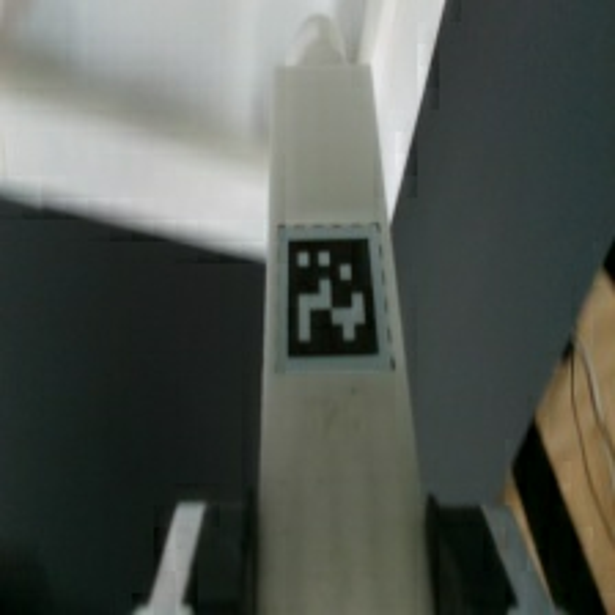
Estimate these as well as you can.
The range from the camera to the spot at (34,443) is 312 mm.
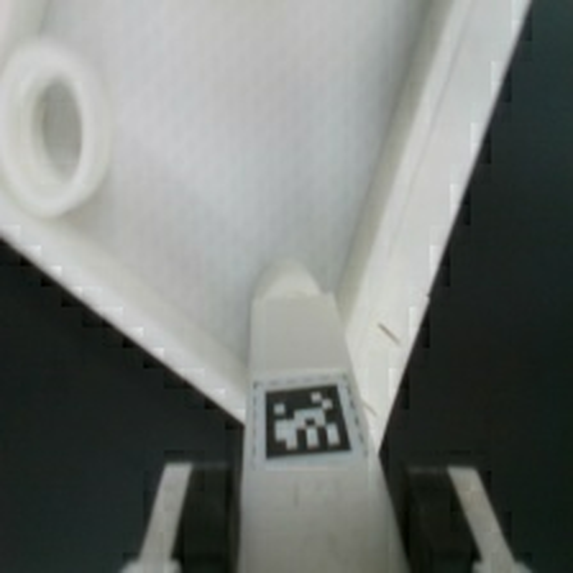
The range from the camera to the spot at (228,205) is 182 mm.
